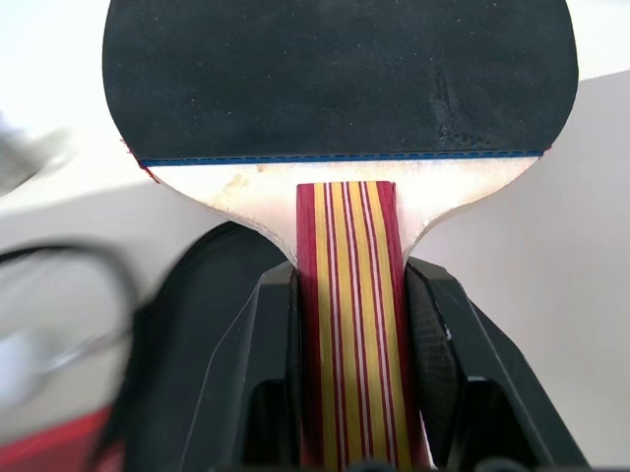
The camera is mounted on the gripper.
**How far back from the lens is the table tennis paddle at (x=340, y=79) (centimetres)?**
About 11.0 centimetres.

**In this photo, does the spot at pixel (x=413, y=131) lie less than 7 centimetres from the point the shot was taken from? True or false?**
false

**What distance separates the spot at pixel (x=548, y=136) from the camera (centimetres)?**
Roughly 10.9 centimetres from the viewpoint.

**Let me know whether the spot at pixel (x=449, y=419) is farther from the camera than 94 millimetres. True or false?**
false

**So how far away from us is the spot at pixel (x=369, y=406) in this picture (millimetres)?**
Around 73 millimetres.

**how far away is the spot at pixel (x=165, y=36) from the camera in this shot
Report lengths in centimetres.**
I'd say 11.2 centimetres.

